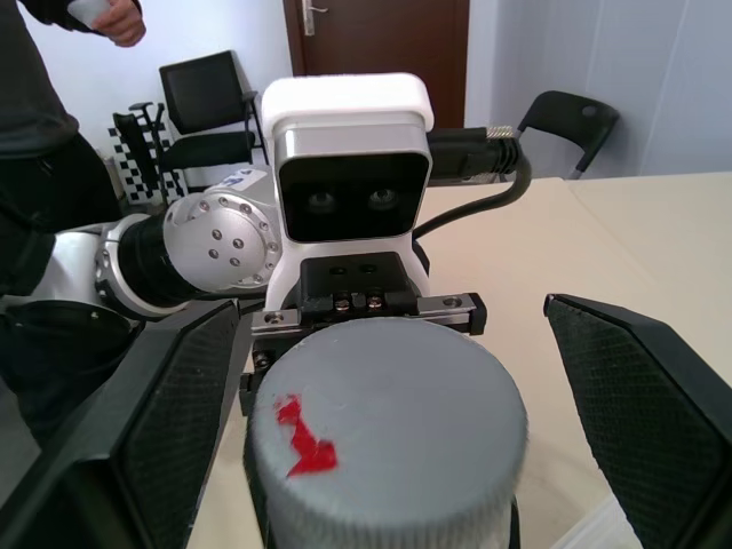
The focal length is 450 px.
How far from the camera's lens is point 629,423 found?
7.3cm

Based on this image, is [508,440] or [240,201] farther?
[240,201]

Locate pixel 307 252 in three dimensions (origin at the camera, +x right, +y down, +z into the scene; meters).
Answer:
(-0.017, -0.006, 0.152)

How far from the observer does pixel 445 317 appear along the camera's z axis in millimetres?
136

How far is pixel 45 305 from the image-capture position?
0.864 feet

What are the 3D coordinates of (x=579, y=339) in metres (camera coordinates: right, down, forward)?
(0.045, 0.014, 0.090)

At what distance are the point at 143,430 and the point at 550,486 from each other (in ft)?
0.884

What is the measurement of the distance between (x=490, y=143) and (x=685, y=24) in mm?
1066

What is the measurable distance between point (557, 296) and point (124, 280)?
242 mm

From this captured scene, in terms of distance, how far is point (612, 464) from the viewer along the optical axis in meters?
0.077

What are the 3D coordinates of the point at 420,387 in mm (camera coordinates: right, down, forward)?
(11, 20, 76)

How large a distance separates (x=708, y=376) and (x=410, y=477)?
0.152 ft

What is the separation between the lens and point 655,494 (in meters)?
0.067

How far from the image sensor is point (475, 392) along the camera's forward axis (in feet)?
0.256

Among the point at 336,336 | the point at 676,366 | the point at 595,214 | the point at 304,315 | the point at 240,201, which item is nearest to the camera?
the point at 676,366

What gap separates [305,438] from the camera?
6.9 centimetres

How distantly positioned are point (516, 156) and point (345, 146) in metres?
0.064

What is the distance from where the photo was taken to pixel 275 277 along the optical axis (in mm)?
165

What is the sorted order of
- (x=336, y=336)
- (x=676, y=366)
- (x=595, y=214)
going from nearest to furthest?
(x=676, y=366) < (x=336, y=336) < (x=595, y=214)

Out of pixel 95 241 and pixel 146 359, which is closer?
pixel 146 359

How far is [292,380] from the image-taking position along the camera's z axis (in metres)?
0.079

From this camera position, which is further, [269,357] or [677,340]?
[269,357]

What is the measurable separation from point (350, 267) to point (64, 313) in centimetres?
21.2
